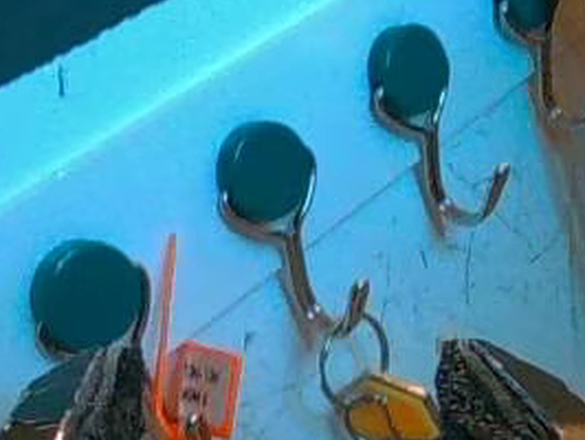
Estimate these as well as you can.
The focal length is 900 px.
<question>Estimate the distance between the camera and the point at (225, 355).</question>
<answer>approx. 4.7 inches</answer>
<question>What's the camera's distance to the point at (27, 361)?</question>
<answer>approx. 4.6 inches</answer>
<question>the point at (216, 152) further than 2 inches from cam</question>
<answer>yes</answer>
<question>Give the depth of the point at (42, 414) relative to the camera.</question>
<answer>approx. 3.5 inches</answer>
<question>How much distance separates the camera from the point at (86, 166)?</question>
<answer>approx. 4.8 inches</answer>
